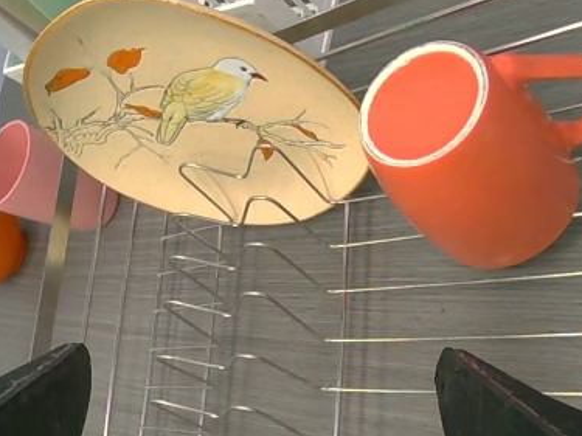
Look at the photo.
Prompt: Imagine arms parked at each side of the frame. Which arm, right or left, would need to stretch less to reach the bird-patterned plate at pixel <194, 112>?
(A) left
(B) right
Response: A

Prompt: From the camera's view, to sweep the orange ceramic mug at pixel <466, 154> away from the gripper, do you sweep to the right?
(A) no
(B) yes
Response: B

